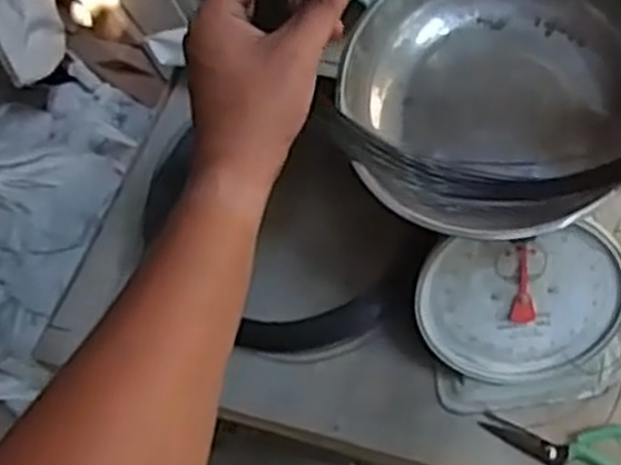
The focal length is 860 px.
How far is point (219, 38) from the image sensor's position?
0.492 metres

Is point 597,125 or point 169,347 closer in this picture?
point 169,347

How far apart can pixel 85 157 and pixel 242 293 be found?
3.234ft

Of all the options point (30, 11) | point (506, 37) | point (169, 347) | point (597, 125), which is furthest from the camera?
point (30, 11)

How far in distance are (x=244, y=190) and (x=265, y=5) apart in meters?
0.104

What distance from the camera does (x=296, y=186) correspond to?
975mm

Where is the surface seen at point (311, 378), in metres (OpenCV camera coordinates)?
(0.005, 0.142, 0.885)

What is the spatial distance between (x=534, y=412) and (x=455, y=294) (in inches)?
6.01

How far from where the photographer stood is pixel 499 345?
0.782 m

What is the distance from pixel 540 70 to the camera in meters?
0.684

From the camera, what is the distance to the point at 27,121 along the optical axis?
1.540 metres

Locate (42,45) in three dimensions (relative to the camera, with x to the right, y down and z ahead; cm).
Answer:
(-37.5, -27.4, 132.0)

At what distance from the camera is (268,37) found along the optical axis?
1.616 ft

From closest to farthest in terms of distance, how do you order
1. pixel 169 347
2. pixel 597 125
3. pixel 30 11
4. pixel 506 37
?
pixel 169 347 → pixel 597 125 → pixel 506 37 → pixel 30 11

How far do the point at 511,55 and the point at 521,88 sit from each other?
0.030 meters

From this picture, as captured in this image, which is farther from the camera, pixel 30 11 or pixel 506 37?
pixel 30 11

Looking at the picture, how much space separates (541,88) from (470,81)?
6.0 centimetres

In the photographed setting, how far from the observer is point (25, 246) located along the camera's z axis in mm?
1408

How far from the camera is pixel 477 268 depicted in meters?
0.735

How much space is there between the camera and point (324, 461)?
1.409 m

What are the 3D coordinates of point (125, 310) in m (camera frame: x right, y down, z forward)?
(-0.085, 0.036, 0.446)

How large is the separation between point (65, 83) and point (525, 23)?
102.5 cm
